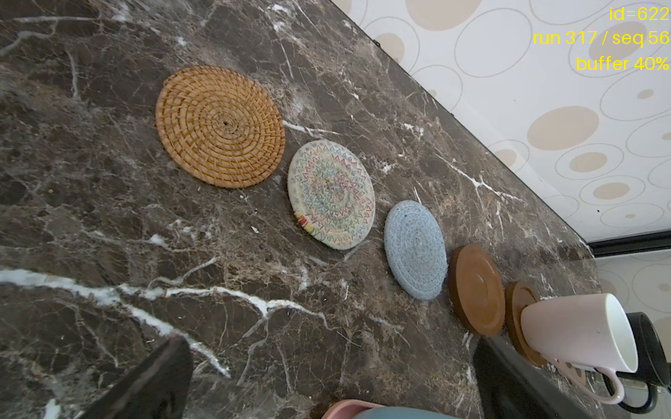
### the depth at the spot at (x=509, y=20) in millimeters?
397

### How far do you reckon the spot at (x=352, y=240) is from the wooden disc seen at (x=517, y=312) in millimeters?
306

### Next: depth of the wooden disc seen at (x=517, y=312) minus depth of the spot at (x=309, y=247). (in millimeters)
164

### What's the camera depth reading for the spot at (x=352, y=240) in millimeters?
289

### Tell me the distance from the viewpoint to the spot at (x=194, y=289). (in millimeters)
205

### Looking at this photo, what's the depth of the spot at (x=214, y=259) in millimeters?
217

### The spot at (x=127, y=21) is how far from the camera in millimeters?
221

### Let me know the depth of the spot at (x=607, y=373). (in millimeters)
353

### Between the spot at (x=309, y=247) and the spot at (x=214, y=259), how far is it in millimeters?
83

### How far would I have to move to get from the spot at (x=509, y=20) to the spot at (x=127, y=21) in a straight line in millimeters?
463

